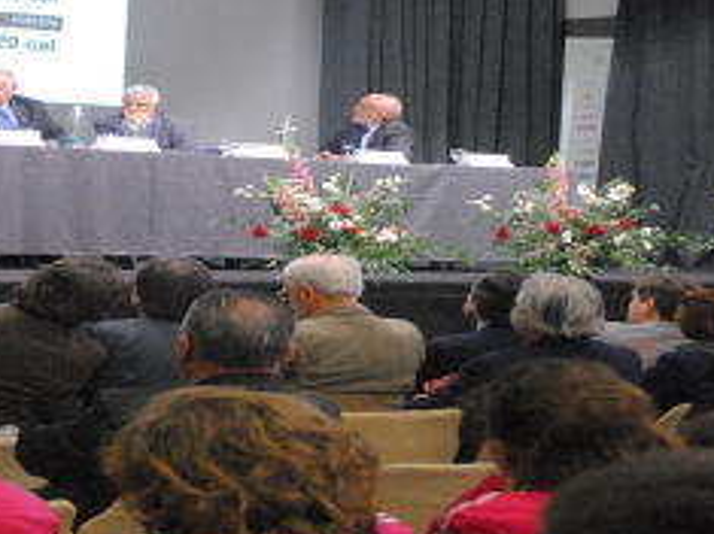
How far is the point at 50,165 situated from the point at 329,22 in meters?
4.57

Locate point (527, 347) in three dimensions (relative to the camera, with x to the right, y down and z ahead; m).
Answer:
(0.40, 0.19, 4.17)

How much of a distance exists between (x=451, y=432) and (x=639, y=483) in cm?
289

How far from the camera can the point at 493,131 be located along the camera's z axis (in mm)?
11822

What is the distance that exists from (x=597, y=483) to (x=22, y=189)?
627 cm

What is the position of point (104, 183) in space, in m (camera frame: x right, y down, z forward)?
(-1.07, -0.35, 7.20)

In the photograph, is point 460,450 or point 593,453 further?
point 460,450

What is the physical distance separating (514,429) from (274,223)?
5.12 metres

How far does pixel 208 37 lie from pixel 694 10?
3.12m

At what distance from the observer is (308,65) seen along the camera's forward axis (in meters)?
11.3

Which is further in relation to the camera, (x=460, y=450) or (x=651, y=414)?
(x=460, y=450)

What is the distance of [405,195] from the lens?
8045mm

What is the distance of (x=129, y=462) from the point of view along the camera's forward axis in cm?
166

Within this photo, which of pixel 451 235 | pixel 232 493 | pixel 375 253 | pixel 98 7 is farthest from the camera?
pixel 98 7

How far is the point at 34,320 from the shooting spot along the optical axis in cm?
401

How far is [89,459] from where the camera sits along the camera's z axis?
3064mm

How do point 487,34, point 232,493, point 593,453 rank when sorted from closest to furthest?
point 232,493, point 593,453, point 487,34

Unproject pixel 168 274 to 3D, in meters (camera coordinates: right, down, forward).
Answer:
(-0.47, 0.02, 4.31)

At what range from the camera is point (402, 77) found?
11335 millimetres

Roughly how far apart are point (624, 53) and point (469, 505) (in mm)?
9591

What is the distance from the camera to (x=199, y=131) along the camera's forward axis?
10.7 meters

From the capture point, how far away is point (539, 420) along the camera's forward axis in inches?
86.6

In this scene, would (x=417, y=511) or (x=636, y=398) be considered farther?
(x=417, y=511)
